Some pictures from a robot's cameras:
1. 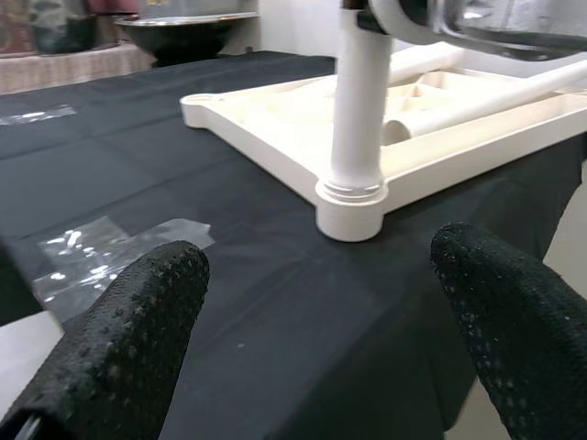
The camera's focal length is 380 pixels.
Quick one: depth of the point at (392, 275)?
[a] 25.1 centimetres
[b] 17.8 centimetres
a

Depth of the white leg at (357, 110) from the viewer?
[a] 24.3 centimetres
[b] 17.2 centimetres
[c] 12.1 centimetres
a

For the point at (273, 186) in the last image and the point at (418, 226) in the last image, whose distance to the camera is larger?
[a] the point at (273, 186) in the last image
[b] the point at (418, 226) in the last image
a

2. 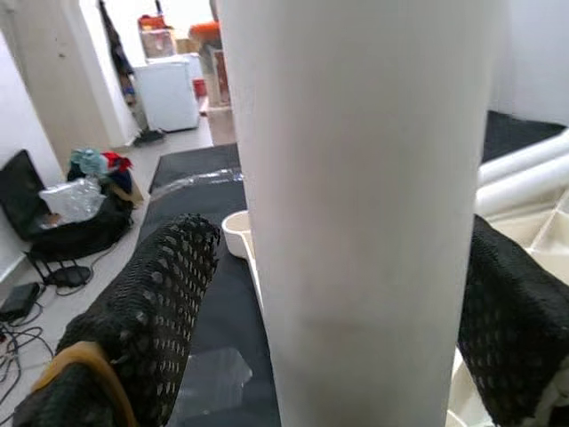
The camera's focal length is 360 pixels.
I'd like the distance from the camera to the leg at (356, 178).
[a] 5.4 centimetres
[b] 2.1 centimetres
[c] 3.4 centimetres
a

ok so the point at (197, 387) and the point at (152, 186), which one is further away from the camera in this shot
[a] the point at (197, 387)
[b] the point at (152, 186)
b

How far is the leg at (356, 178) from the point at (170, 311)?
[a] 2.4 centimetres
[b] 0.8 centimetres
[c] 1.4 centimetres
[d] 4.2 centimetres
d

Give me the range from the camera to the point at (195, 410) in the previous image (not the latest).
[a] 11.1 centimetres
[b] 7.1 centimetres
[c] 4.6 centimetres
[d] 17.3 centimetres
d

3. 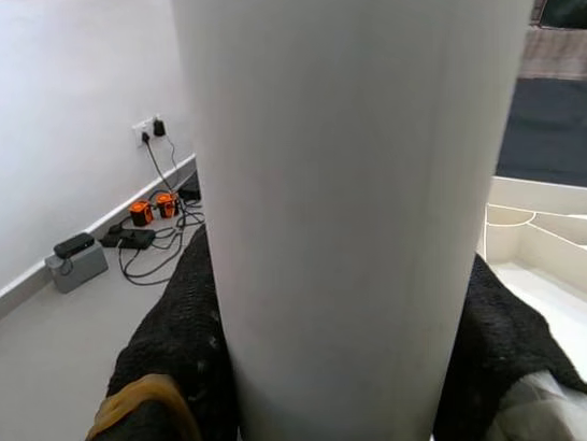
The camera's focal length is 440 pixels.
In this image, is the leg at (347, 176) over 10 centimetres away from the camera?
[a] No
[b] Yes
a

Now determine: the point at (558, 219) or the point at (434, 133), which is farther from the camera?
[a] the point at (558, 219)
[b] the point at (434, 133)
a

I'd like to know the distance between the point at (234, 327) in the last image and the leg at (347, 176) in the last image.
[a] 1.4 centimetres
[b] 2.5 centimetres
b

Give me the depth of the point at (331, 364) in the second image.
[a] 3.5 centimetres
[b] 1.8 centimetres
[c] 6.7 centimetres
c

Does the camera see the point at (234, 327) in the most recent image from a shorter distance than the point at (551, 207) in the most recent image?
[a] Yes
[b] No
a

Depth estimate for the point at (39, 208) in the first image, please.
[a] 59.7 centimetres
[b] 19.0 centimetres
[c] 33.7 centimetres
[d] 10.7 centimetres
c

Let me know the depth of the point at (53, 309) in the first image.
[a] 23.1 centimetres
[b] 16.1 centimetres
a

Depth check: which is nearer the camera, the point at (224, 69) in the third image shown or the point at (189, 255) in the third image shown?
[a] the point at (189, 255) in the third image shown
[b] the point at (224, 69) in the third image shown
b

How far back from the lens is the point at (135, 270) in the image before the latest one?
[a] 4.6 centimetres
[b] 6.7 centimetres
b

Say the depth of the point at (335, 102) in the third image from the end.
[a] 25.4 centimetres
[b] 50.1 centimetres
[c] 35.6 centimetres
a

